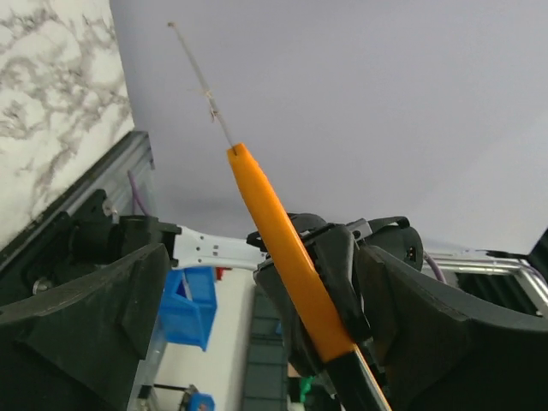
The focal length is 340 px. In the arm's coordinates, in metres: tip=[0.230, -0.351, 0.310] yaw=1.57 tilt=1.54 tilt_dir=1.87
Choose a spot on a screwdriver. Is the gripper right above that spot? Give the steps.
Screwdriver: at (358, 390)
Where the gripper would land: left of the picture
Offset right in the picture ≈ -0.046 m, ignoring height (the point only appears right of the landing spot because of the viewpoint)
Offset up in the picture ≈ -0.029 m
Picture right, in the arm's axes = (cos(yaw), sin(yaw)) = (cos(1.57), sin(1.57)) = (0.001, 1.000)
Picture up, in the arm's axes = (-sin(yaw), cos(yaw)) = (-1.000, 0.001)
Move = offset right × picture right + offset up × picture up = -0.046 × (0.001, 1.000) + (-0.029) × (-1.000, 0.001) = (0.029, -0.046) m
New position = tip + move = (0.230, -0.351) + (0.029, -0.046) = (0.259, -0.397) m
Distance to move = √(0.029² + (-0.046)²) = 0.054 m
Lined up (within 0.02 m)? 0.054 ≥ 0.02, so no
